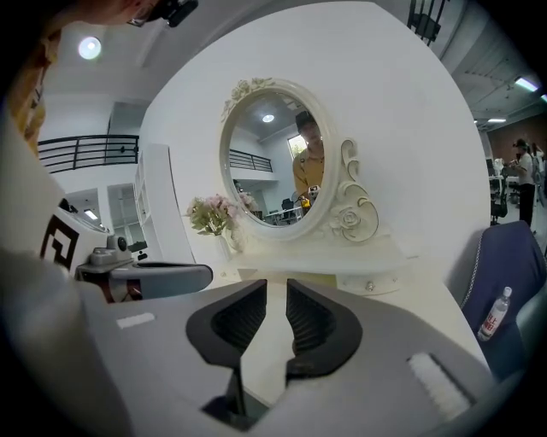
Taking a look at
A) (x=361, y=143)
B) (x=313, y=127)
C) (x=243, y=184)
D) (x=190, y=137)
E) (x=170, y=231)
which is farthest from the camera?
(x=170, y=231)

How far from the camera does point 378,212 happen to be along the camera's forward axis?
1.042ft

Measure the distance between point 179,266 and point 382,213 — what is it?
46.0 cm

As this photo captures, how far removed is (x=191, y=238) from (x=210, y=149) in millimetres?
749

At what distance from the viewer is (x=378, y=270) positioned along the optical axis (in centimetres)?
23.5

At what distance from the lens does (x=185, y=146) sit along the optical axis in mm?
742

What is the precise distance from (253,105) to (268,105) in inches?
3.17

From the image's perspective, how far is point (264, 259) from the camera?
0.485m

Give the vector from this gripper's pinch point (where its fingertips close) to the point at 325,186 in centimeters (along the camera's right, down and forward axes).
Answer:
(15.4, -14.3, 25.7)

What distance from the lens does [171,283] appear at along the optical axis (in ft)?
0.307

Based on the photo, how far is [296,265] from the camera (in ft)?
1.196

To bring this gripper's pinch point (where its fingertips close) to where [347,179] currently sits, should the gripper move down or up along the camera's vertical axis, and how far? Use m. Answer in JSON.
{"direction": "up", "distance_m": 0.160}

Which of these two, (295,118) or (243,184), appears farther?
(243,184)

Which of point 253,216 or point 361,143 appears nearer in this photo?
point 361,143

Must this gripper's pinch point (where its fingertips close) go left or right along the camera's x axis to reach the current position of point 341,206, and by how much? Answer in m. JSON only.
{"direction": "right", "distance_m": 0.202}

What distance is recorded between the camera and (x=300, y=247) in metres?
0.459

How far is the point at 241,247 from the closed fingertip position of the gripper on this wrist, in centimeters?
53.8

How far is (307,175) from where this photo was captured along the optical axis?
0.415 meters

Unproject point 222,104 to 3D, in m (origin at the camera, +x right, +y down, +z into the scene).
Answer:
(-0.268, -0.568, 0.501)

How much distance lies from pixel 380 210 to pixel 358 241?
113mm

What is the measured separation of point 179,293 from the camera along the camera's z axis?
0.099 m

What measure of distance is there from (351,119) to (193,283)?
1.687 feet

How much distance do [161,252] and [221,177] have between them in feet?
2.783

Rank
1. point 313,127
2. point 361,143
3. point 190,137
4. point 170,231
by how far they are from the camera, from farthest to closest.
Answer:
point 170,231
point 190,137
point 313,127
point 361,143

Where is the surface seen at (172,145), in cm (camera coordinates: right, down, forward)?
(-91.6, -63.2, 87.4)

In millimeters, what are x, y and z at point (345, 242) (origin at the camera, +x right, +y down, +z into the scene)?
(221, 83, 375)

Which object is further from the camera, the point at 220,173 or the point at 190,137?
the point at 190,137
